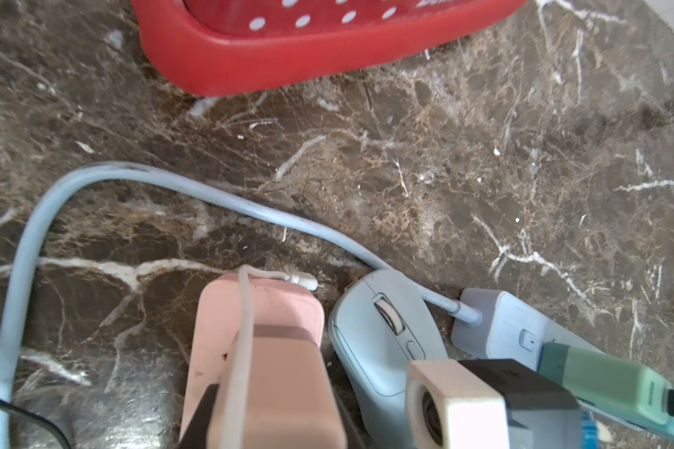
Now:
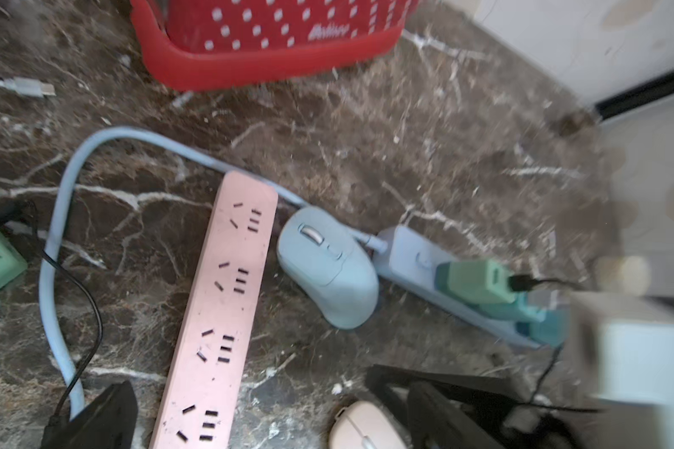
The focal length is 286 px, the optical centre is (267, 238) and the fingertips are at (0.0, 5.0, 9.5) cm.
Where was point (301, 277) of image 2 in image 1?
[358, 372]
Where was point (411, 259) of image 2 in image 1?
[513, 339]
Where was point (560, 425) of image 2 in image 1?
out of view
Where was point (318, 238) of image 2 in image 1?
[398, 323]
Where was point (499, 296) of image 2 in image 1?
[649, 418]
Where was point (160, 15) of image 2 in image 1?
out of view
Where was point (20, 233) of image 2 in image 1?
out of view
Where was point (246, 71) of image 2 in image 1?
[310, 60]
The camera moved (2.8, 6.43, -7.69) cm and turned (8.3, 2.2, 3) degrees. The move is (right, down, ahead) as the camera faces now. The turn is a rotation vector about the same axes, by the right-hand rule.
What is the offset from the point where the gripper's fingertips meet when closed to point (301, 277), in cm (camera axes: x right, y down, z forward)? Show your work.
Same point in image 1: (358, 372)
Lens distortion: small
With the camera's turn undone = (358, 372) rotated by (-8.3, -2.2, -3) degrees = (361, 419)
Shift in y = 419 − 277 = 142 px
Pixels from centre = 419 − 238 = 181 px
Depth = (focal length × move down − pixels from centre × move ahead) ÷ shift = (286 × 6.43 − 181 × (-7.69)) ÷ 142 = (1838.98 − (-1391.89)) ÷ 142 = 3230.87 ÷ 142 = 22.8 cm
Right of the camera ≈ 2.7 cm
Down from the camera ≈ 2.9 cm
Offset = (right, down, depth) − fingertips = (2.7, 2.9, 22.8) − (0.0, 5.0, 9.5) = (2.7, -2.1, 13.3) cm
Would closing now pinch that exact spot? no
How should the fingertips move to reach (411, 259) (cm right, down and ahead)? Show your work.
Same point in image 1: (513, 339)
Lens distortion: small
With the camera's turn undone = (513, 339) rotated by (-8.3, -2.2, -3) degrees = (515, 371)
Shift in y = 371 − 259 = 112 px
Pixels from centre = 371 − 238 = 133 px
Depth = (focal length × move down − pixels from centre × move ahead) ÷ shift = (286 × 6.43 − 133 × (-7.69)) ÷ 112 = (1838.98 − (-1022.77)) ÷ 112 = 2861.75 ÷ 112 = 25.6 cm
Right of the camera ≈ 13.0 cm
Down from the camera ≈ 1.7 cm
Offset = (right, down, depth) − fingertips = (13.0, 1.7, 25.6) − (0.0, 5.0, 9.5) = (13.0, -3.3, 16.1) cm
Would closing now pinch that exact spot? no
